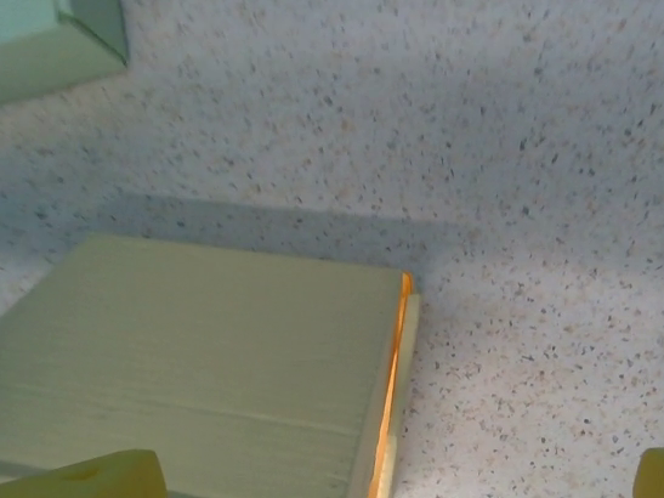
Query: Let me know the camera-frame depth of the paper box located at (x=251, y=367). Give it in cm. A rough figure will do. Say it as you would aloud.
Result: fifteen centimetres
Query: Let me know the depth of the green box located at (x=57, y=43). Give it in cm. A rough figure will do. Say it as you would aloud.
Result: twenty-two centimetres
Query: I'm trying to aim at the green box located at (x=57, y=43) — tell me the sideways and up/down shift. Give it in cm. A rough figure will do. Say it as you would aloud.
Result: sixteen centimetres to the left / eight centimetres up
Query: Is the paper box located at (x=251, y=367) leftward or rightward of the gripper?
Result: left
